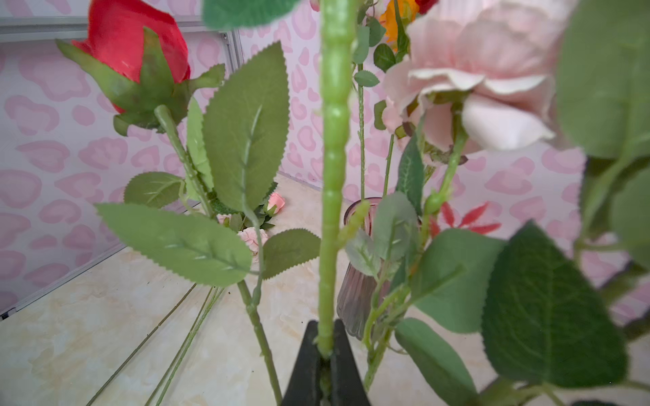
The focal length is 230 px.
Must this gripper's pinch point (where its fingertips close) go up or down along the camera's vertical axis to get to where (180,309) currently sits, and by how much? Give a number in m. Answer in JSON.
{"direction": "down", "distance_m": 0.132}

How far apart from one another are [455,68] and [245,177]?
0.297ft

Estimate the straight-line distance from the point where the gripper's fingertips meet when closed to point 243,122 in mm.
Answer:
89

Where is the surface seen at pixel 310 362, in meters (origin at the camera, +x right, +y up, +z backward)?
(-0.004, -0.046, -0.071)

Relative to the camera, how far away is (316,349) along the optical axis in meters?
0.08

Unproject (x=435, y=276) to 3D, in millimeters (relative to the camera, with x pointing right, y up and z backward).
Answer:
(46, -28, -92)

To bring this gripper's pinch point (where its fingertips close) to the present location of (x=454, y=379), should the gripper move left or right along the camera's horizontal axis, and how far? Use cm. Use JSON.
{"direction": "right", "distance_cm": 5.5}

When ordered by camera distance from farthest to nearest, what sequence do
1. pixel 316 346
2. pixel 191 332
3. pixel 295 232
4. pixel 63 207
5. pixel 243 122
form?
1. pixel 63 207
2. pixel 191 332
3. pixel 295 232
4. pixel 243 122
5. pixel 316 346

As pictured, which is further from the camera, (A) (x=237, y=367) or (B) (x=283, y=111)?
(A) (x=237, y=367)

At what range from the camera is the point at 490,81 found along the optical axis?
7.3 centimetres

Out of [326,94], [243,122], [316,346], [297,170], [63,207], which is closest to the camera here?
[326,94]

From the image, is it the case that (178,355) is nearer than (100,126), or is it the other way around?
(178,355)

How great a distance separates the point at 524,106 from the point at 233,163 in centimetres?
10.7

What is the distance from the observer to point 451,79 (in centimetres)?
7.8

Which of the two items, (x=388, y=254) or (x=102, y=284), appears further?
(x=102, y=284)

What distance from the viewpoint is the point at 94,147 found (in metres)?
0.50

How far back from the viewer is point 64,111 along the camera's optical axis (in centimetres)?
44.4

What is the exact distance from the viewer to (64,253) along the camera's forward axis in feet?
1.68

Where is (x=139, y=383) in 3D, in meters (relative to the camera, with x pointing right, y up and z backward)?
(-0.271, -0.248, -0.335)

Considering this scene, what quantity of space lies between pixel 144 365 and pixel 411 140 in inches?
19.01

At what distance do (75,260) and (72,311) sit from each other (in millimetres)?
178

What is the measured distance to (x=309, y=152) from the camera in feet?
2.28

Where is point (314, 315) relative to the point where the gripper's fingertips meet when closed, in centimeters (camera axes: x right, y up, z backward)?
(-1.4, -13.9, -31.7)

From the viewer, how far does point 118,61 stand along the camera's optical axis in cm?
11.7

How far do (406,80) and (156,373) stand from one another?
1.575ft

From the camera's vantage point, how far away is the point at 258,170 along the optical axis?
10.8cm

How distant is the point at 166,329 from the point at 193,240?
0.42 m
